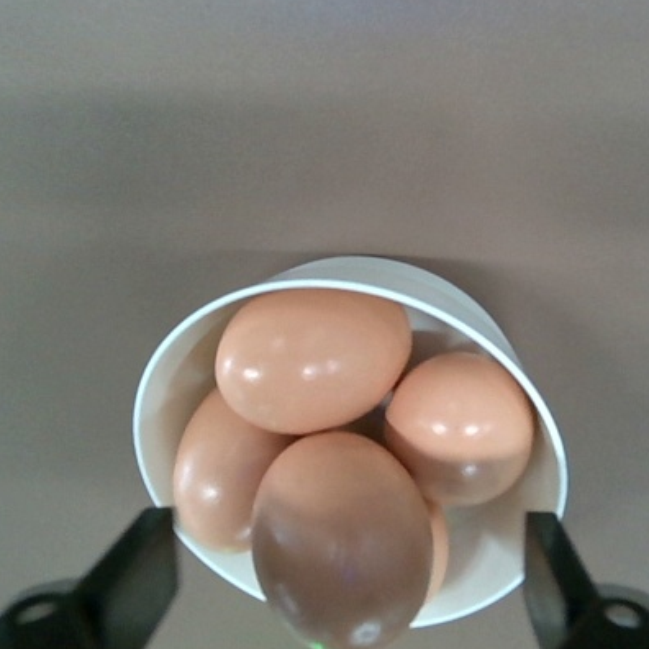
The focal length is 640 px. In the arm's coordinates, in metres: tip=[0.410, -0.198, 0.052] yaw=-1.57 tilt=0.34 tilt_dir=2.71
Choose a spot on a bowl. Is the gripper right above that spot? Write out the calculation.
Bowl: pixel (485, 533)
Where the gripper would land: (355, 528)
Error right in the picture ≈ 0.034 m
Error up in the picture ≈ -0.019 m
Picture right, in the arm's axes = (cos(yaw), sin(yaw)) = (cos(-1.57), sin(-1.57)) = (0.001, -1.000)
Picture up, in the arm's axes = (-sin(yaw), cos(yaw)) = (1.000, 0.001)
Move = error right × picture right + error up × picture up = 0.034 × (0.001, -1.000) + (-0.019) × (1.000, 0.001) = (-0.019, -0.034) m
Goal = tip + move = (0.410, -0.198) + (-0.019, -0.034) = (0.391, -0.232) m
Length of the move = √((-0.019)² + (-0.034)²) = 0.039 m
Lined up (within 0.02 m)? 0.039 ≥ 0.02, so no
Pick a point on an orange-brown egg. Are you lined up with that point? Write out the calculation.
Orange-brown egg: pixel (340, 541)
Where the gripper would land: (355, 528)
Error right in the picture ≈ 0.000 m
Error up in the picture ≈ 0.011 m, ignoring height (the point only appears below the landing spot because of the viewpoint)
Picture right, in the arm's axes = (cos(yaw), sin(yaw)) = (cos(-1.57), sin(-1.57)) = (0.001, -1.000)
Picture up, in the arm's axes = (-sin(yaw), cos(yaw)) = (1.000, 0.001)
Move = error right × picture right + error up × picture up = 0.000 × (0.001, -1.000) + 0.011 × (1.000, 0.001) = (0.011, 0.000) m
Goal = tip + move = (0.410, -0.198) + (0.011, 0.000) = (0.421, -0.198) m
Length of the move = √(0.011² + 0.000²) = 0.011 m
Lined up (within 0.02 m)? 0.011 < 0.02, so yes
